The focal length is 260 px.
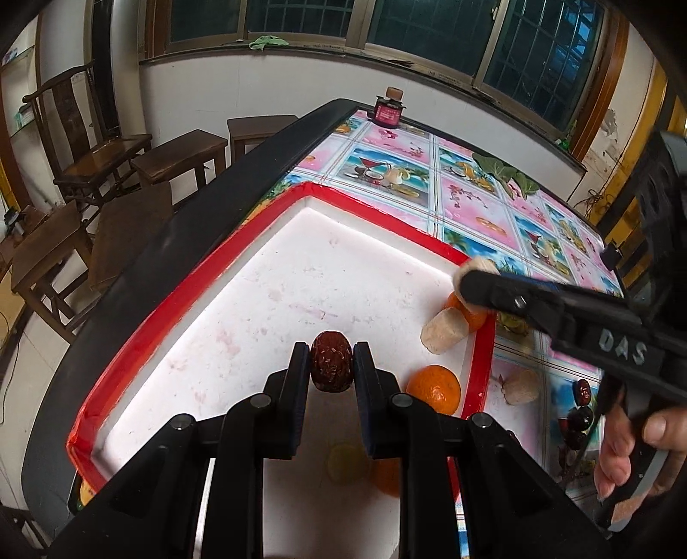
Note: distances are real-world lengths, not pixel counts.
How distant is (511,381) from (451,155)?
0.458 metres

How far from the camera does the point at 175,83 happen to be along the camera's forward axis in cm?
107.1

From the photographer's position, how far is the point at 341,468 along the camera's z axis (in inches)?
4.42

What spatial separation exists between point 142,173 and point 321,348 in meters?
1.039

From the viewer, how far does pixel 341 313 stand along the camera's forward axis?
193mm

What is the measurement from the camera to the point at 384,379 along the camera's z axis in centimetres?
9.3

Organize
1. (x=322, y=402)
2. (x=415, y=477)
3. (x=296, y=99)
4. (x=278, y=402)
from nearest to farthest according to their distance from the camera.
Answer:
1. (x=415, y=477)
2. (x=278, y=402)
3. (x=322, y=402)
4. (x=296, y=99)

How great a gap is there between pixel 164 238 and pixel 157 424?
0.163 meters

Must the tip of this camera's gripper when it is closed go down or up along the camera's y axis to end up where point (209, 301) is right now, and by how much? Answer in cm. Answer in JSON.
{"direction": "up", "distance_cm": 2.0}

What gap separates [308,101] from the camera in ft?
3.657

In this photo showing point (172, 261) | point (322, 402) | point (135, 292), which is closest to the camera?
point (322, 402)

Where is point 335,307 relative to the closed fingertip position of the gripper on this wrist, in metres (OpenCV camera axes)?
(0.004, -0.016, 0.065)

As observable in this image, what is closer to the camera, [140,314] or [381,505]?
[381,505]

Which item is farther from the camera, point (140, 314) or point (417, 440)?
point (140, 314)

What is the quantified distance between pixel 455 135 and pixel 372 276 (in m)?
1.237

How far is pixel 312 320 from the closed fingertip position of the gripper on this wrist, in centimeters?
5.7

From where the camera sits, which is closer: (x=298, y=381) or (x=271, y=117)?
(x=298, y=381)

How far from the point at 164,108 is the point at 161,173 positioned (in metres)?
1.020

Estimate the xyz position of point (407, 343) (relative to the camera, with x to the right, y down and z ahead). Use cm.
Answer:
(5.7, 4.5, 18.6)

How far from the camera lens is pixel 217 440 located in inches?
2.56

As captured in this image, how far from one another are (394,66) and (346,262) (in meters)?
1.197

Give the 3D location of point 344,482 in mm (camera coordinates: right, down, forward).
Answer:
(8, 107, 111)

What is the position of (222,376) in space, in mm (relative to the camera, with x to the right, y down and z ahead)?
(-68, 59, 150)

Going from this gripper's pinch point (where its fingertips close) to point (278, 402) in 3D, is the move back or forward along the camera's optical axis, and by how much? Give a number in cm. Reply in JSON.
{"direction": "back", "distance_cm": 5.0}

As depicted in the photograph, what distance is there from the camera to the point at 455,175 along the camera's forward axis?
0.399 m

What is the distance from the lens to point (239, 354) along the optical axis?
161 millimetres

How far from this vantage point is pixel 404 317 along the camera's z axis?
0.200 m
